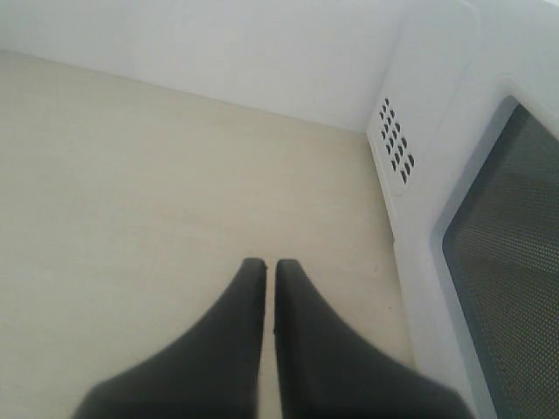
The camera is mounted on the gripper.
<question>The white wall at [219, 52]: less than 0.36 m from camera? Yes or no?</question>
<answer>No.</answer>
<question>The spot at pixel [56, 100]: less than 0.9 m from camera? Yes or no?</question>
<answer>Yes.</answer>
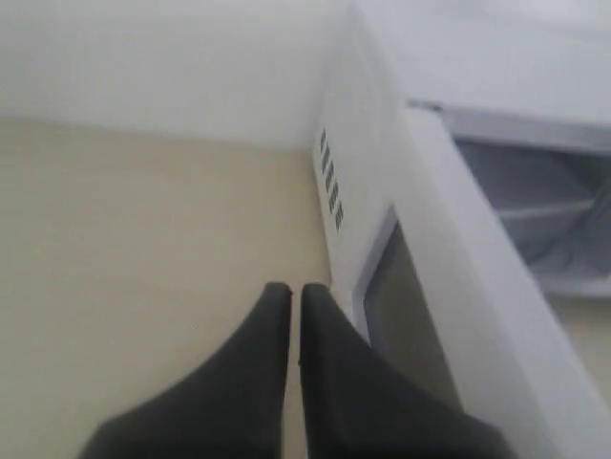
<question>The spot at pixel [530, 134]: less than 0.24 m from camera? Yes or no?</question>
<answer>No.</answer>
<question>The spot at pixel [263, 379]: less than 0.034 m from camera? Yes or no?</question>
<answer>No.</answer>
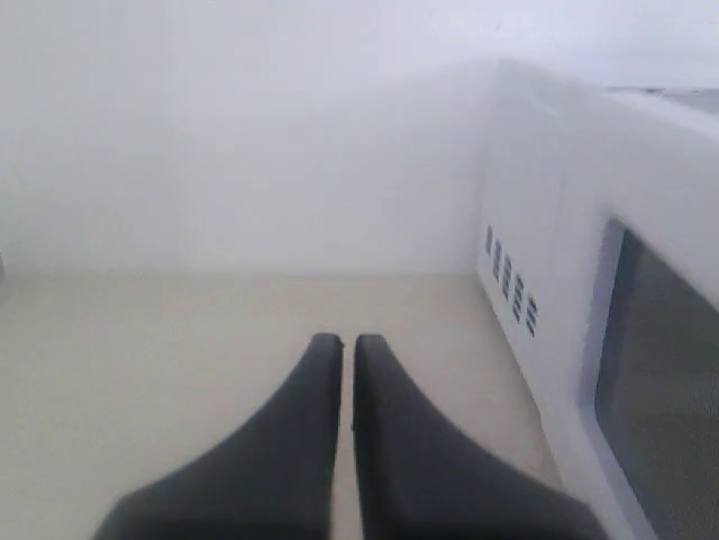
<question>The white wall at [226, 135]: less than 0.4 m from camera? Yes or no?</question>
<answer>No.</answer>
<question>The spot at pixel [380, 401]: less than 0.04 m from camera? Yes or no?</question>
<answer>No.</answer>
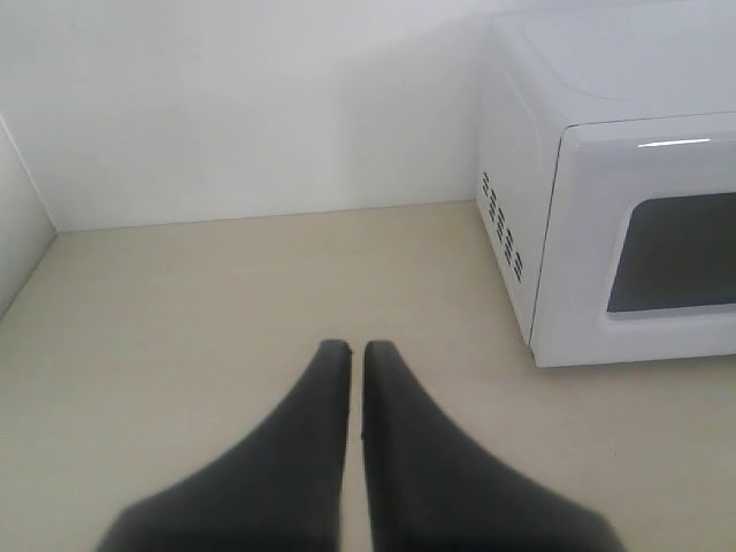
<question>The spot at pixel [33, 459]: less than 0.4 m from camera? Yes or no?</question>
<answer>No.</answer>
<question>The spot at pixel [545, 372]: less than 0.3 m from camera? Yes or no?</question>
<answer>No.</answer>
